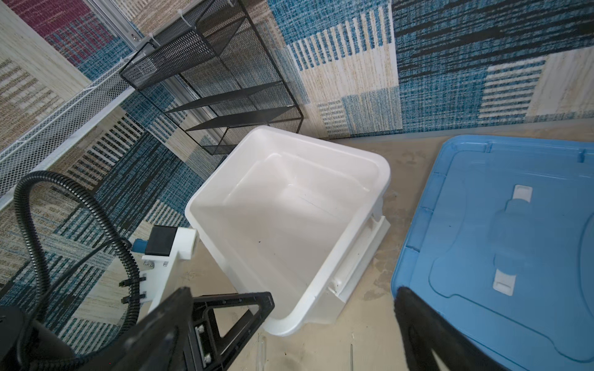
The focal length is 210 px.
In a left-to-right mirrored copy of this picture, which half holds the blue lid at x=496, y=260: left or right? Left.
Cutting the print down the middle and keeping only the left piece, would you still have most of the blue lid at x=496, y=260? No.
